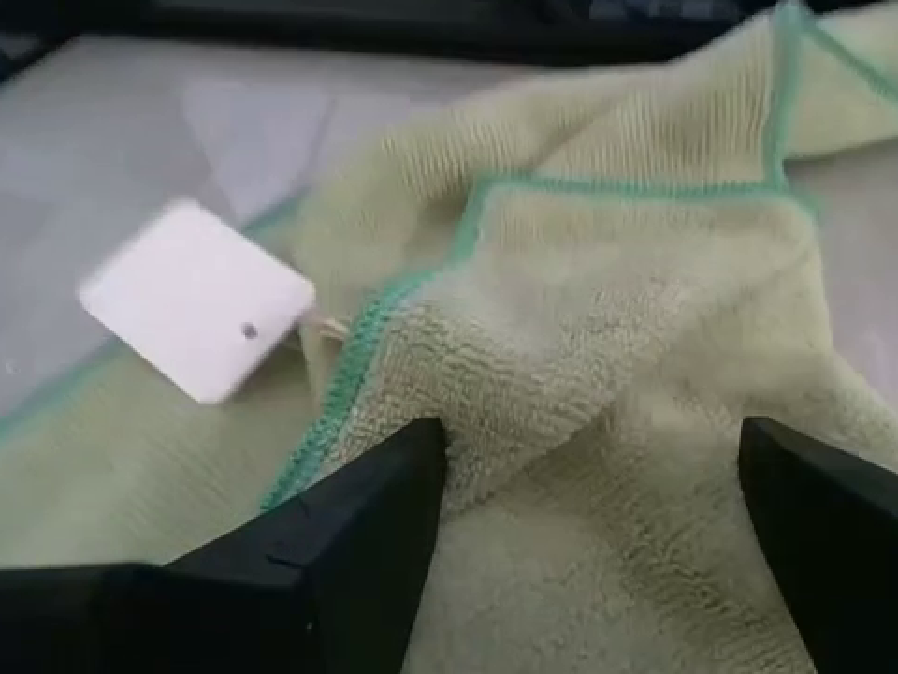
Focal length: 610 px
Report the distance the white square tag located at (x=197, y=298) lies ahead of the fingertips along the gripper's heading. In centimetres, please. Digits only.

3.9

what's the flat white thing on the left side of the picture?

a tag

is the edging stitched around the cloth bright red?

no, it's green

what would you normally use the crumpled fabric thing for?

wiping and cleaning surfaces

